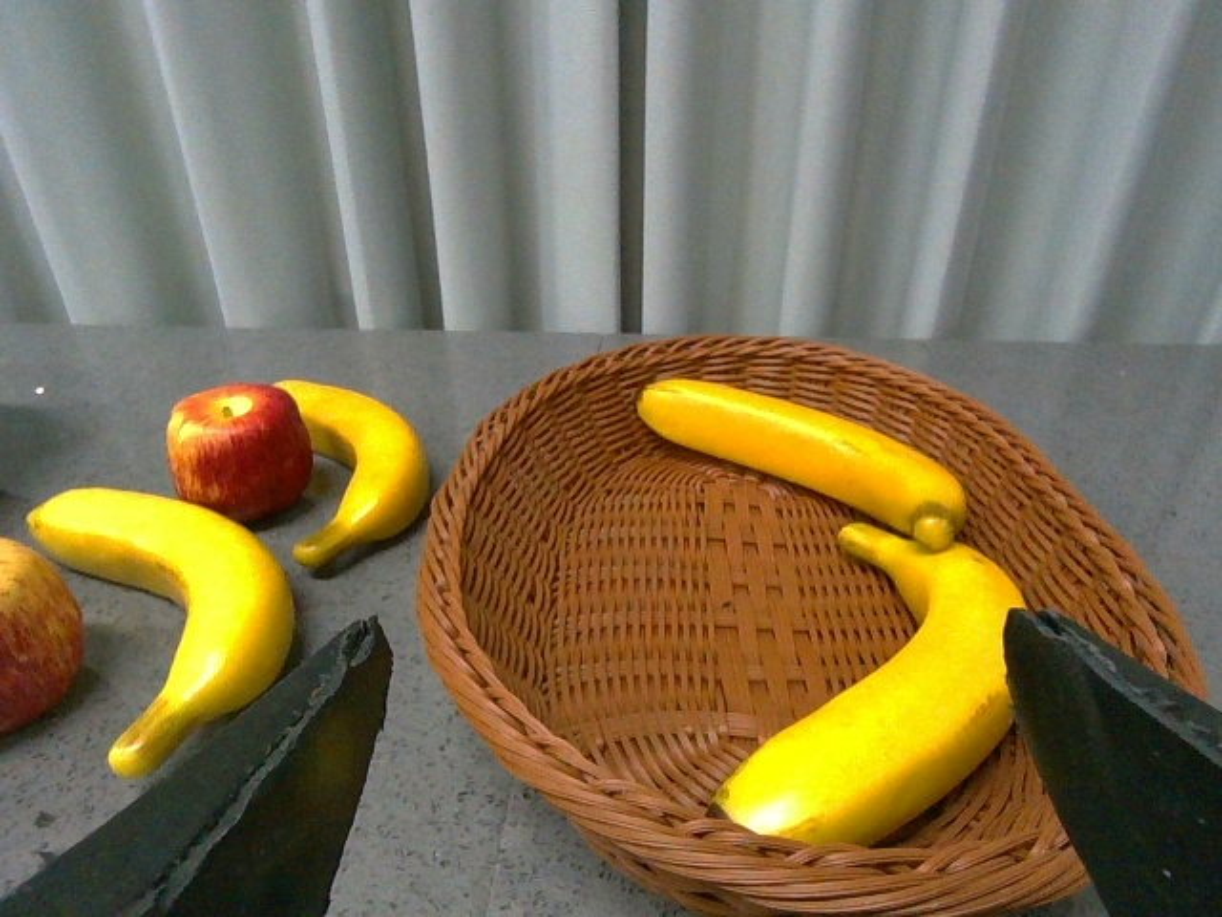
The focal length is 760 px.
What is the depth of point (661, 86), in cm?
55.1
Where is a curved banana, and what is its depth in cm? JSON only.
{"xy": [898, 707], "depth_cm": 23.3}
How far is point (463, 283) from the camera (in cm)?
64.1
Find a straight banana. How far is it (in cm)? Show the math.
Location: (800, 451)
Endpoints: (649, 384), (965, 515)
Size in the image = sqrt((965 - 649)**2 + (515 - 384)**2) = 342 px
Real size ~ 17.1 cm
Depth = focal length * real size / size in the image = 760 * 17.1 / 342 = 38.0 cm
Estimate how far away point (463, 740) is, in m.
0.276
